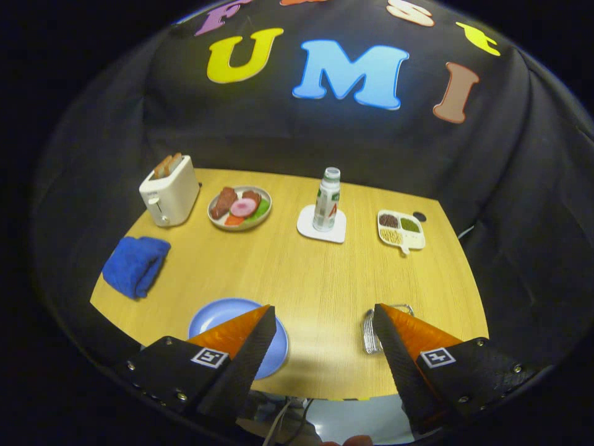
<question>How far off is the white coaster at (329,235) from the spot at (295,327) in inches? Just the number.</question>
<answer>11.8</answer>
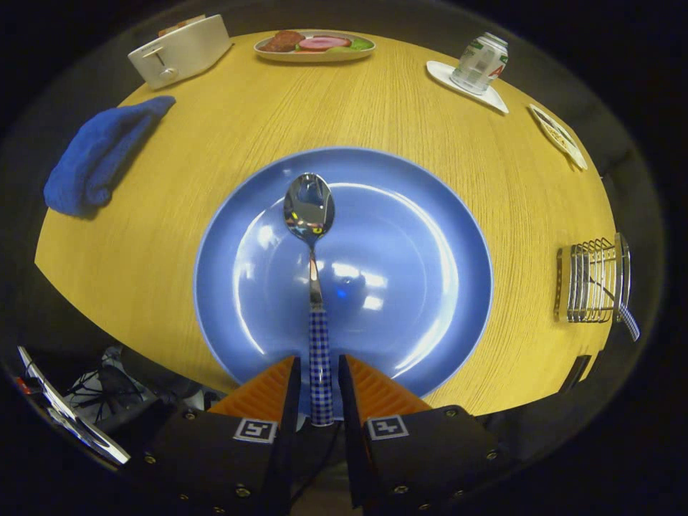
<question>How far off is the metal spoon at (308,208) from the spot at (294,389) in inches? Just the number.</question>
<answer>5.0</answer>
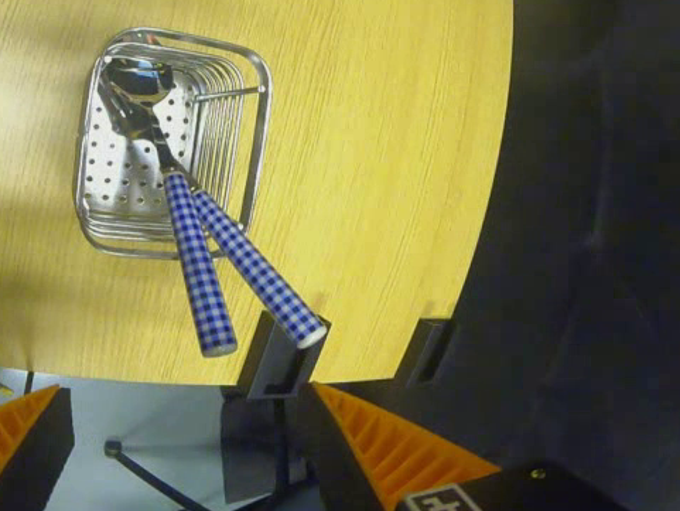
<question>How far off is the spot at (567,58) from the spot at (132,278) in inches? Just the number.</question>
<answer>22.6</answer>
